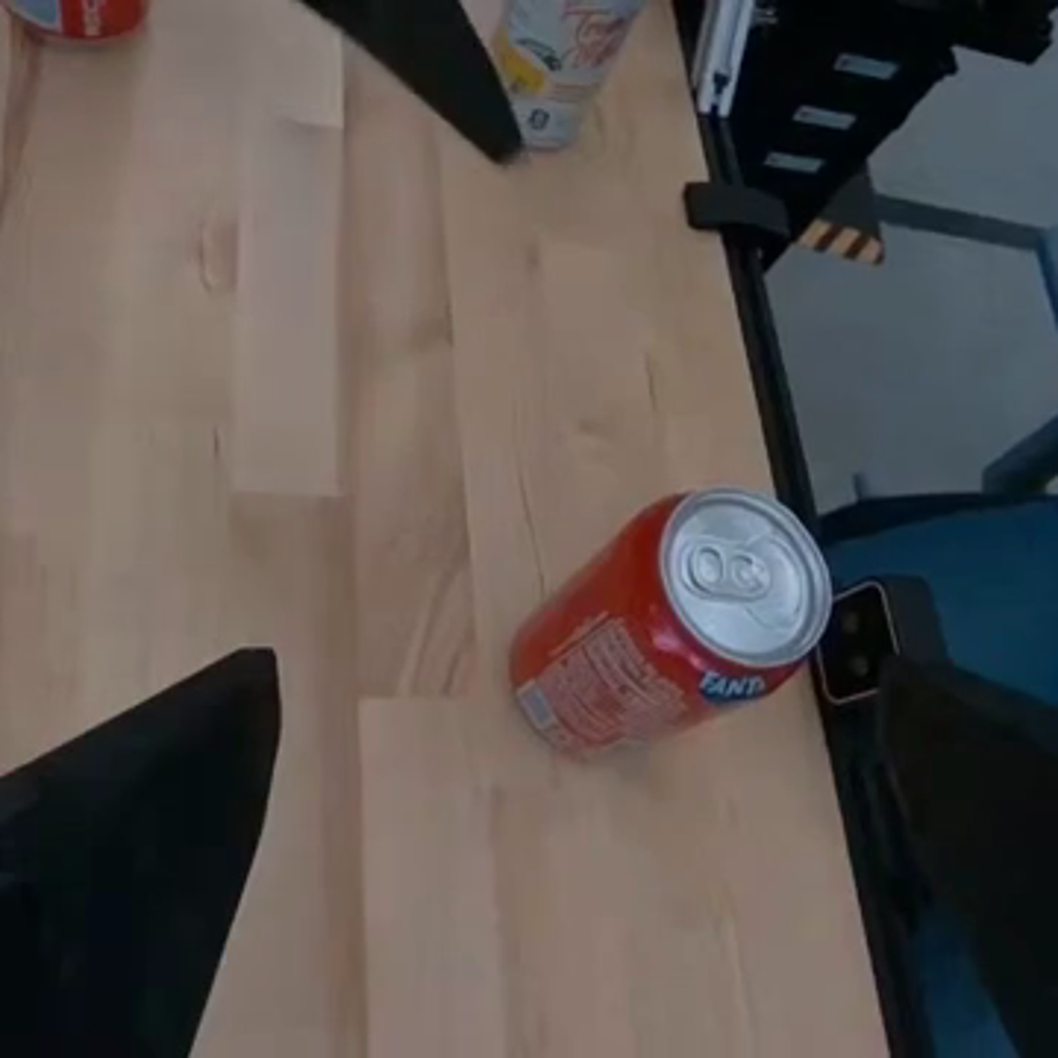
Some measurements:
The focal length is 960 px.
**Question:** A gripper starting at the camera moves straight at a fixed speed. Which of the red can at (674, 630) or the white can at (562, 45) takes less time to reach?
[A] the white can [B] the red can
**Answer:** B

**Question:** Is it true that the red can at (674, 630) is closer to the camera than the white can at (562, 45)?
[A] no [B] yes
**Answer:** B

